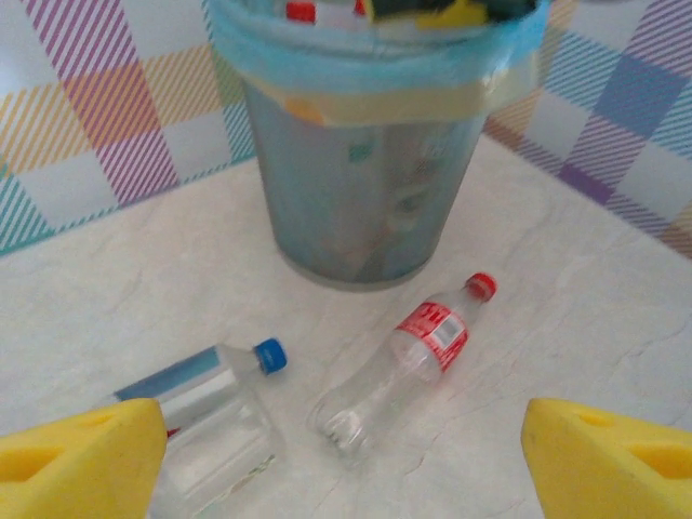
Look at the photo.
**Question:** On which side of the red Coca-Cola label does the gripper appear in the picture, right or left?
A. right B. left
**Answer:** B

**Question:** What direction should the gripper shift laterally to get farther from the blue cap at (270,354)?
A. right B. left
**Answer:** A

